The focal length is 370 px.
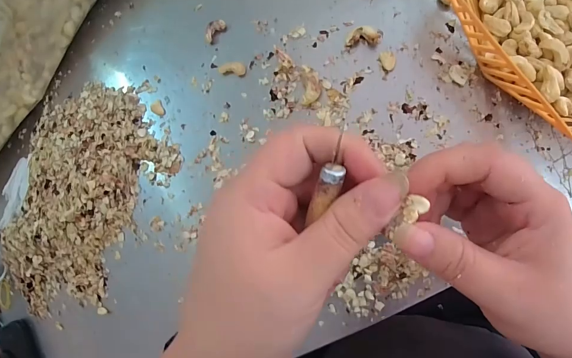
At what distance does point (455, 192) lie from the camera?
16.0cm

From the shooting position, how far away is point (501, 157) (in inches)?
4.85

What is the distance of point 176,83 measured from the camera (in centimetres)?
30.3

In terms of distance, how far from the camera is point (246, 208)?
137 millimetres

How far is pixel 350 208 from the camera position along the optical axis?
13.2cm

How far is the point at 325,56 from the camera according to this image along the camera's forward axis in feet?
0.90

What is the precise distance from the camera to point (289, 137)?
0.461 ft

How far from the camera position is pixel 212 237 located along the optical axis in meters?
0.14

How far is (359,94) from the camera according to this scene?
0.863ft
